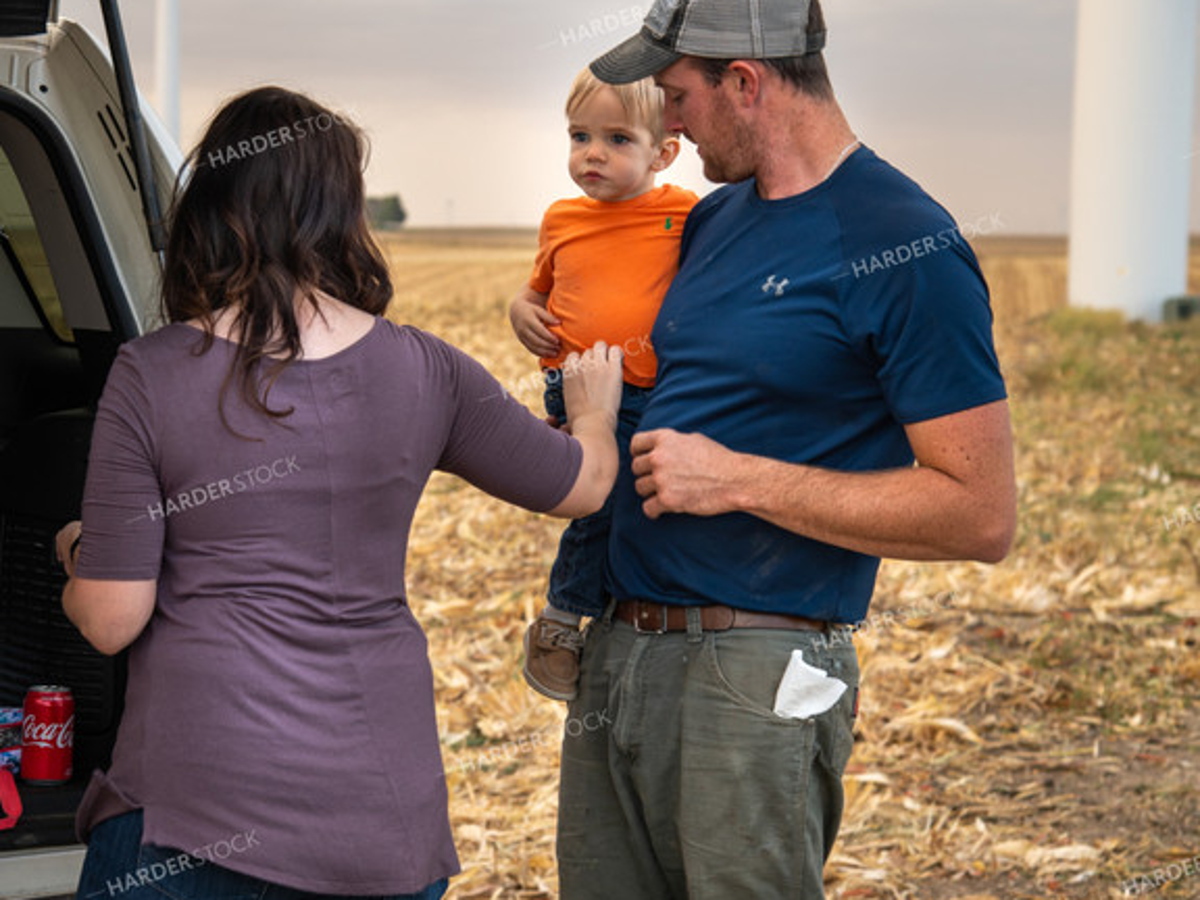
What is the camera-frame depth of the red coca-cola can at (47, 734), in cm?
310.4
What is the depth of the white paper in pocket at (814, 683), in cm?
269.3
